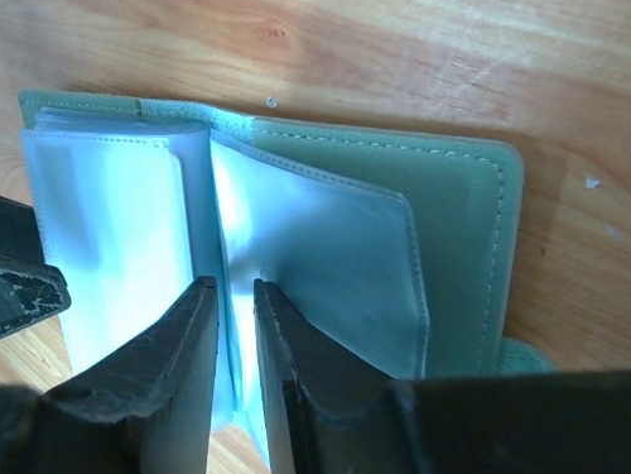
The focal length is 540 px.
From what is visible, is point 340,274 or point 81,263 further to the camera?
point 81,263

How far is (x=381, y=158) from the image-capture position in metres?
0.116

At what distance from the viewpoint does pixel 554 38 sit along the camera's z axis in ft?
0.310

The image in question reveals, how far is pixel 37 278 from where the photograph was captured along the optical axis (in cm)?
13.6

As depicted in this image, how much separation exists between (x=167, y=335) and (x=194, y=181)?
0.050 meters

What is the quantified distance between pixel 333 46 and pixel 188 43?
0.143 ft

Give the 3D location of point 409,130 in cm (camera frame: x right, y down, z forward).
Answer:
(1.9, -2.2, 11.4)

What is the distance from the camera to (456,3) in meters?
0.100

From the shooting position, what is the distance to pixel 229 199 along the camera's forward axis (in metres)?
0.138

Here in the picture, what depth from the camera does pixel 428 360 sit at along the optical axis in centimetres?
12.6

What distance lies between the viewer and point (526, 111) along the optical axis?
10.1 centimetres

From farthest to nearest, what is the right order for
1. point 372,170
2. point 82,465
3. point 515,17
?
point 372,170 > point 515,17 > point 82,465

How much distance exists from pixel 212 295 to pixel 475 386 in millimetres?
101

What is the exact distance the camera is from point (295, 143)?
12.6 centimetres

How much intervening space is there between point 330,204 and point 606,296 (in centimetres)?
5.5

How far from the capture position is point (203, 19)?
0.132 metres

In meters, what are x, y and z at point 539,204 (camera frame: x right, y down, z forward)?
(0.041, -0.006, 0.105)

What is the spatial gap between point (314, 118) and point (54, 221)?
0.270 ft

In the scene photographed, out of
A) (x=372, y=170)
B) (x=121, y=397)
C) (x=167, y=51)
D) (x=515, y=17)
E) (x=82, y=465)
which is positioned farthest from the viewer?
(x=167, y=51)

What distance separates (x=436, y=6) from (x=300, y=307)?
0.243 ft

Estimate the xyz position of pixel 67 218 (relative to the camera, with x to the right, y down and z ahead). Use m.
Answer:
(-0.071, -0.005, 0.147)

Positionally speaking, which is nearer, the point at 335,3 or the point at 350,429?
the point at 350,429

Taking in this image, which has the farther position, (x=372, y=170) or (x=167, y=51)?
(x=167, y=51)
